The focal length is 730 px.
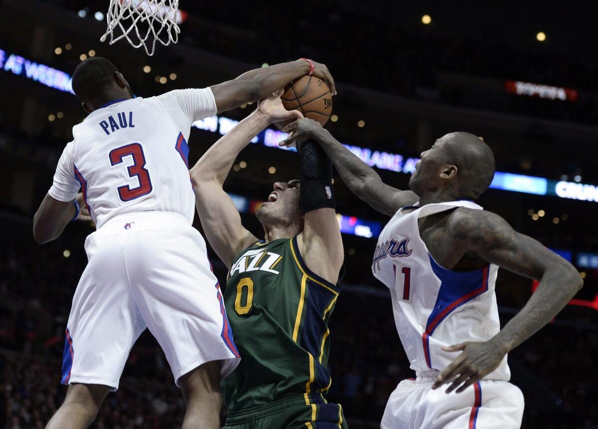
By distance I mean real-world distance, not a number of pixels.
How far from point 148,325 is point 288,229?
1578mm

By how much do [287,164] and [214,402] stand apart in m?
22.3

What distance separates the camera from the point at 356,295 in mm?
22812

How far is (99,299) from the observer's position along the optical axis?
3.45m

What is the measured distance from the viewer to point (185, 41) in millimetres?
22250

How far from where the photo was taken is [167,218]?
3.57 meters

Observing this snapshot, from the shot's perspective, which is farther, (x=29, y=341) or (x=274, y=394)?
(x=29, y=341)

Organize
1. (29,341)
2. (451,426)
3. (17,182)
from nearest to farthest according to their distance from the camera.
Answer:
(451,426) < (29,341) < (17,182)

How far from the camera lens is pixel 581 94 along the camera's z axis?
2703 centimetres

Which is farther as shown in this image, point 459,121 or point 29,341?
point 459,121

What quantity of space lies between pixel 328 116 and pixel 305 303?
1492mm

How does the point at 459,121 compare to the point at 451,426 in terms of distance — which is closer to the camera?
the point at 451,426

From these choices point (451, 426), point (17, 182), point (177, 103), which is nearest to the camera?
point (451, 426)

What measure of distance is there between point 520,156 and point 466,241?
2695cm

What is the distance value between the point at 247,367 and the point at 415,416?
1100 millimetres

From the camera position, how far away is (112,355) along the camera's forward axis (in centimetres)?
342

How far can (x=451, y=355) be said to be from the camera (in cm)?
336

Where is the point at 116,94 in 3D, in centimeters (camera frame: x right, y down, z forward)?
(-98, -64, 393)

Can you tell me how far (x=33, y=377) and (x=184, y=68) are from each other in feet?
41.1

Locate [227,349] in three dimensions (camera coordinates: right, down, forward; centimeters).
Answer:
(-33, 62, 338)

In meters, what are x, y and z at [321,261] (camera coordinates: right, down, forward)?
(0.14, 0.28, 4.38)

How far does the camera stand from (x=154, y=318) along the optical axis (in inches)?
134

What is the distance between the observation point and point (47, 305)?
57.6 ft
